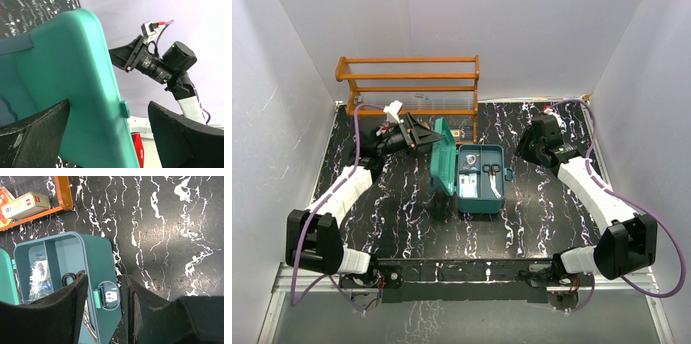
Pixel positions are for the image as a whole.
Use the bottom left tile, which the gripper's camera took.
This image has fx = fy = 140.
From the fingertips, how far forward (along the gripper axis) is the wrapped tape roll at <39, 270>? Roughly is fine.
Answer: 7 centimetres
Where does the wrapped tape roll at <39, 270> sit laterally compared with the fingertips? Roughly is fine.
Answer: Left 13 centimetres
